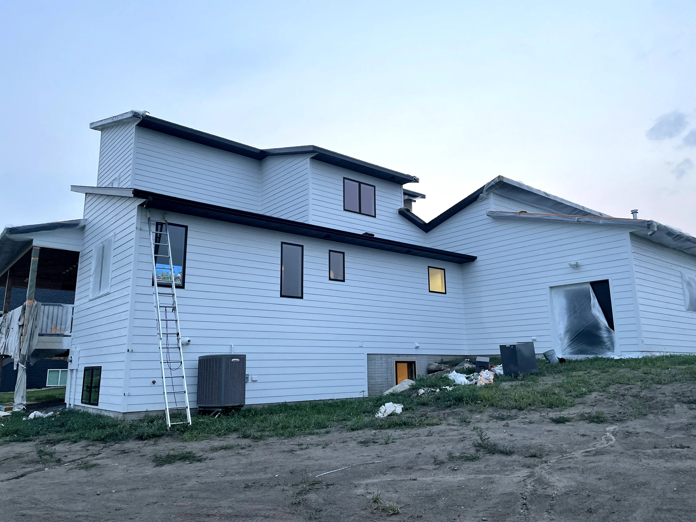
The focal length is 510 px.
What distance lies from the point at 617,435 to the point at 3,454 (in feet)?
33.6

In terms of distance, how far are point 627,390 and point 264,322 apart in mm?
8598

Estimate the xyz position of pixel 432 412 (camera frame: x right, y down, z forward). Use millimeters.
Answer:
(1754, 3149, 10500)

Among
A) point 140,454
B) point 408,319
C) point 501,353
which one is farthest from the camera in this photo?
point 408,319

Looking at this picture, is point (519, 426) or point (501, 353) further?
point (501, 353)

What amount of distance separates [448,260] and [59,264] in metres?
13.7

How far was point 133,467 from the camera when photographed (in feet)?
24.7

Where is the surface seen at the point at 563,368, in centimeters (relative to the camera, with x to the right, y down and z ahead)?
(588, 294, 1382)

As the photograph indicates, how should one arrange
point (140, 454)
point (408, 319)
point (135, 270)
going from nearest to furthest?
point (140, 454) → point (135, 270) → point (408, 319)

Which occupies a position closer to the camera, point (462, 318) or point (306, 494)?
point (306, 494)

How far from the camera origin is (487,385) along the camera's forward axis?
480 inches

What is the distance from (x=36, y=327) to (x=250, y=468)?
1043 centimetres

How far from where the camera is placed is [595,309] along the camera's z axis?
1574 centimetres

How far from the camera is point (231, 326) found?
12.9 meters

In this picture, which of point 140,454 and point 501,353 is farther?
point 501,353

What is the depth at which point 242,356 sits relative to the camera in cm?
1202

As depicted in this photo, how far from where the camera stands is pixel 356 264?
635 inches

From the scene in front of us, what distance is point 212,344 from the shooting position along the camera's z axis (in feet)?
41.0

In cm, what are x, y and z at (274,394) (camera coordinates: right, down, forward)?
(-195, 350, 1335)

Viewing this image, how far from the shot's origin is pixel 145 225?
39.8ft

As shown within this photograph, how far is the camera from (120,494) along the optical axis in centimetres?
611

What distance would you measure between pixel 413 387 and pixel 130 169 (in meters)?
11.5

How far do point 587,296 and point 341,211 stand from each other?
29.1 ft
